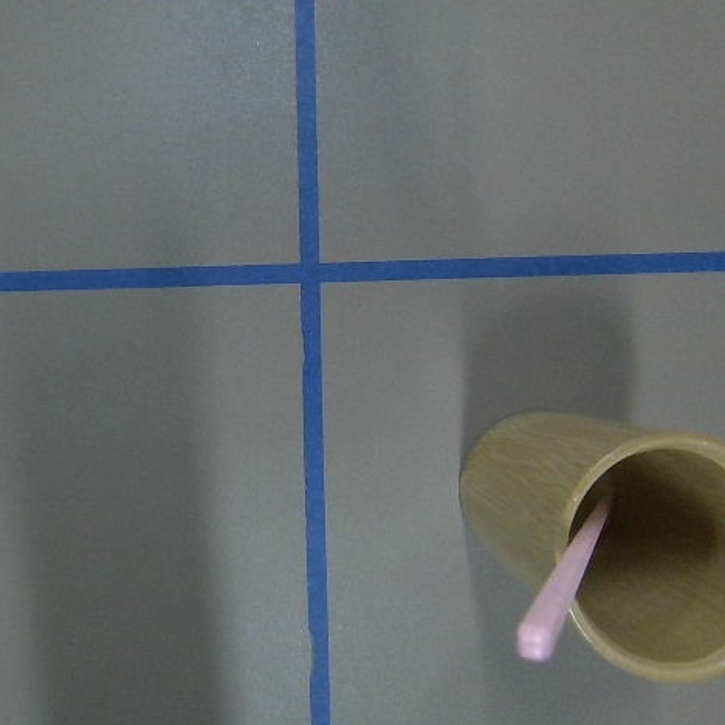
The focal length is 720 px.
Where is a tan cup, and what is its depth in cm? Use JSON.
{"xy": [680, 592], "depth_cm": 27.6}
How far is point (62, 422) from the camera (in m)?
0.362
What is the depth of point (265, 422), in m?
0.361
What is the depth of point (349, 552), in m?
0.360
